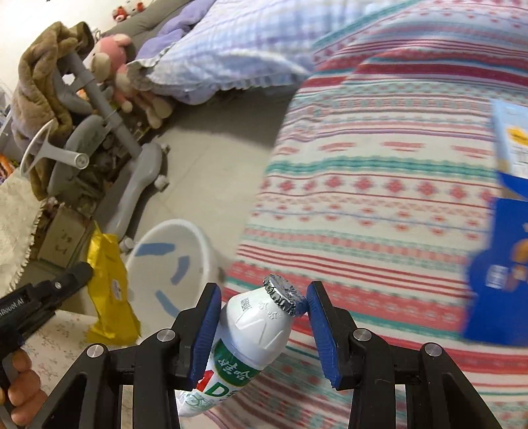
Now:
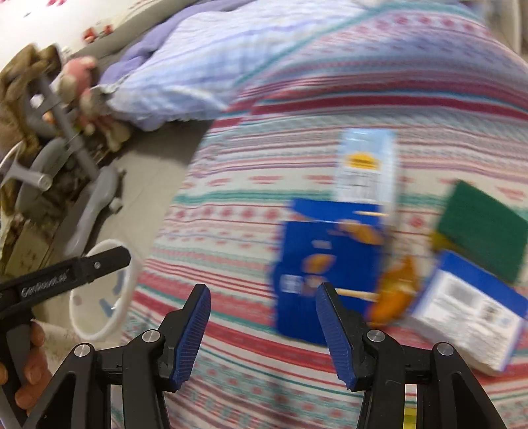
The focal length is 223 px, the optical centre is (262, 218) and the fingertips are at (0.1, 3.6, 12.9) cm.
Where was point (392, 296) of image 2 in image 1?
out of view
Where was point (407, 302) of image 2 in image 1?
out of view
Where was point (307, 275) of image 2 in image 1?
[514, 264]
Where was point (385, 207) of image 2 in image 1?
out of view
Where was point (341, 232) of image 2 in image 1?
out of view
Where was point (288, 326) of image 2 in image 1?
[479, 328]
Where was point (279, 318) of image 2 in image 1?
[471, 321]
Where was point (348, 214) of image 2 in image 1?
out of view
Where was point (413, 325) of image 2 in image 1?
out of view
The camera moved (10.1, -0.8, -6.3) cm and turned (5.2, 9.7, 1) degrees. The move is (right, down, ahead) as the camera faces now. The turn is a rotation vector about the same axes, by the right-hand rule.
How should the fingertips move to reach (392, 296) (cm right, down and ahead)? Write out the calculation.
In image 1: out of view, so can't triangulate
Estimated depth ≈ 12.7 cm
Right of the camera ≈ 8.9 cm
Down from the camera ≈ 5.4 cm
From the fingertips = (right, down, depth) − fingertips = (8.9, 5.4, 12.7) − (0.1, 3.6, 12.9) = (8.8, 1.8, -0.2) cm
If I closed now, would that point be between the fingertips? no
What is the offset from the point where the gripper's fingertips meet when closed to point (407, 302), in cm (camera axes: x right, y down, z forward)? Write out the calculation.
In image 1: out of view, so can't triangulate
Estimated depth ≈ 12.8 cm
Right of the camera ≈ 10.5 cm
Down from the camera ≈ 6.1 cm
From the fingertips = (right, down, depth) − fingertips = (10.5, 6.1, 12.8) − (0.1, 3.6, 12.9) = (10.4, 2.5, -0.1) cm
If I closed now, would that point be between the fingertips? no
